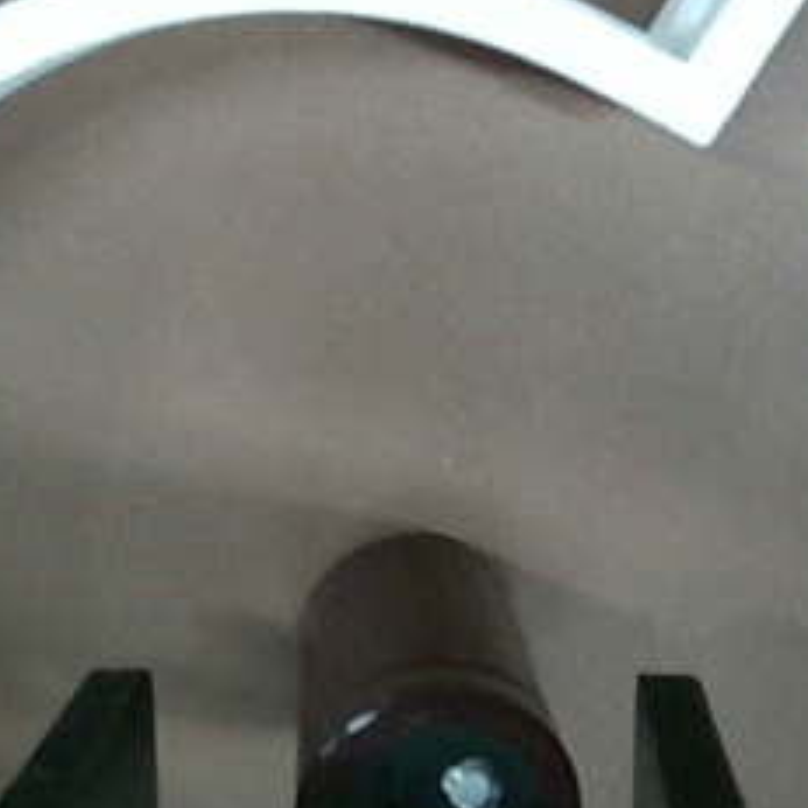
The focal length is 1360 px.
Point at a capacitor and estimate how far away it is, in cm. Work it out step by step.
Position in the image: (438, 802)
Edges: (302, 743), (561, 743)
Span in pixels = 561 - 302 = 259 px
Real span ~ 2.6 cm
Depth = focal length * real span / span in pixels = 1360 * 2.6 / 259 = 13.7 cm
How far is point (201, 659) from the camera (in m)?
0.178
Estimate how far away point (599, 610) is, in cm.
18.3
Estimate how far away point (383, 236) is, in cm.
17.1
